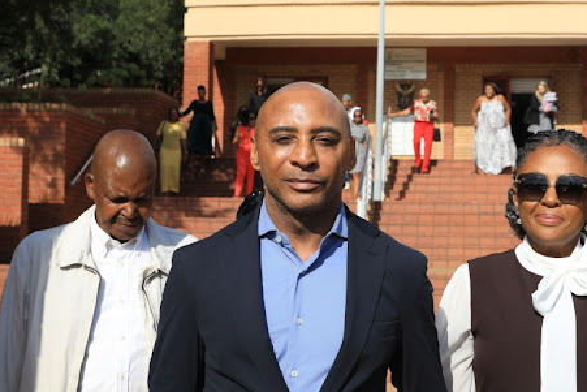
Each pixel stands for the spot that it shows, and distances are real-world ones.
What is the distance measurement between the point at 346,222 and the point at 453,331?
0.50 m

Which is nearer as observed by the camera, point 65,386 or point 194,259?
point 194,259

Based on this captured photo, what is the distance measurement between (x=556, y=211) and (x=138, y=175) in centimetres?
137

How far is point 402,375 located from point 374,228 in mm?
372

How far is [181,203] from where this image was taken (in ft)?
43.7

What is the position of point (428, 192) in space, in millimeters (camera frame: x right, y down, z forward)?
(2324, -68, 13737)

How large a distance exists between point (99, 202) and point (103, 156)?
16 cm

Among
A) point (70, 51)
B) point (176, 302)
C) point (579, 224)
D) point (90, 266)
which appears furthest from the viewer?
point (70, 51)

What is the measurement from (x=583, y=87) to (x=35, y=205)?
1211cm

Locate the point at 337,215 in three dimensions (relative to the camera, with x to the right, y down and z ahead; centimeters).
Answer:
(11, 5, 201)

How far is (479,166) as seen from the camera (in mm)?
14447

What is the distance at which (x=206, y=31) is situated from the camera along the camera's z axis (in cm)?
1832

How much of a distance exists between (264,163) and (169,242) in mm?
1009

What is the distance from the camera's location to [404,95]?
1895 centimetres

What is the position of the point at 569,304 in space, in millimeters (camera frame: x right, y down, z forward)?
(764, 299, 2179)

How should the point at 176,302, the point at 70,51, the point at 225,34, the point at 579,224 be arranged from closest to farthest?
the point at 176,302 → the point at 579,224 → the point at 225,34 → the point at 70,51

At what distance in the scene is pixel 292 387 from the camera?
183cm

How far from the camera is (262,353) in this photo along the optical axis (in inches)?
71.1

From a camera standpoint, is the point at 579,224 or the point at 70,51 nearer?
the point at 579,224

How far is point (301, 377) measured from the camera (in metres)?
1.83

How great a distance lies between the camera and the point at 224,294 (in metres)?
1.88

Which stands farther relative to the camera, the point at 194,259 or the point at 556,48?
the point at 556,48

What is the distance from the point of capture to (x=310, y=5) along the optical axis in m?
18.0
